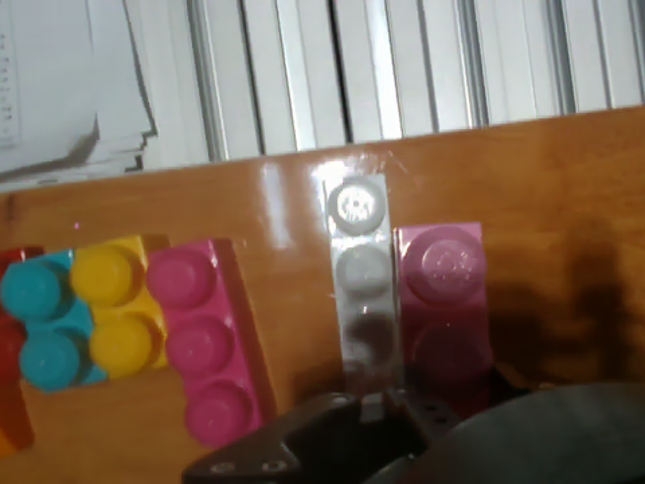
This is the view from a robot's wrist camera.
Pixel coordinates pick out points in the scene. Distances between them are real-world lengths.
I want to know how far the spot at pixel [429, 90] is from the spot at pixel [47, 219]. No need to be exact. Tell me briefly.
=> Best guess: 208 mm.
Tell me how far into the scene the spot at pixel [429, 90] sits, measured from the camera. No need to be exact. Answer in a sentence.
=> Its depth is about 314 mm.
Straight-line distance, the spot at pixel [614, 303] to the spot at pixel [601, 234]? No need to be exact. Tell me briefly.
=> Approximately 36 mm.
